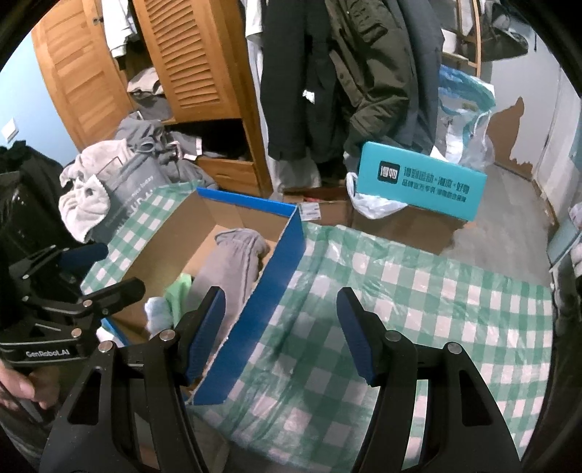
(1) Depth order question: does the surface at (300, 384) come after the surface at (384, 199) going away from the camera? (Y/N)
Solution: N
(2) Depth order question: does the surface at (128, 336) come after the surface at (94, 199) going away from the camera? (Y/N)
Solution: N
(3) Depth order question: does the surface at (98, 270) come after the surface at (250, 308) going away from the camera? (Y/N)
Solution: Y
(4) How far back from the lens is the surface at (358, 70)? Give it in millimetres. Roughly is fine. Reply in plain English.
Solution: The depth is 457 millimeters.
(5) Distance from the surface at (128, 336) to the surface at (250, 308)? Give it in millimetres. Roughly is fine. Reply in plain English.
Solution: 214 millimeters
